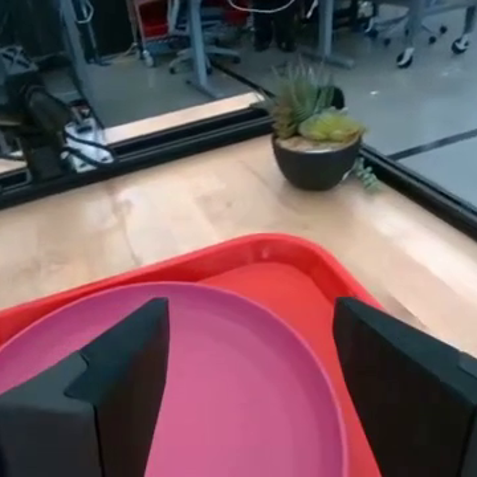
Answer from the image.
Input: How far is the tray at (273, 266) displaced sideways from the gripper fingers?
Output: 49 millimeters right or so.
Input: How much further along its pointing direction must the tool tip go to reach the level of the tray at (273, 266)?
Output: Estimated 272 millimeters.
